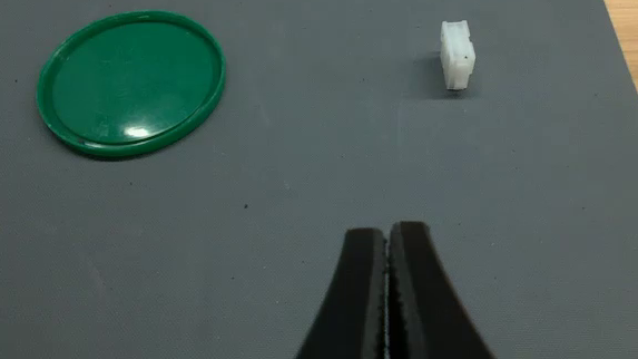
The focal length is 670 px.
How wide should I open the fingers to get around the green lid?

87 mm or so.

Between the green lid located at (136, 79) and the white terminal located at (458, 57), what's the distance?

approx 156 mm

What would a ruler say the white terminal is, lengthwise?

32 mm.

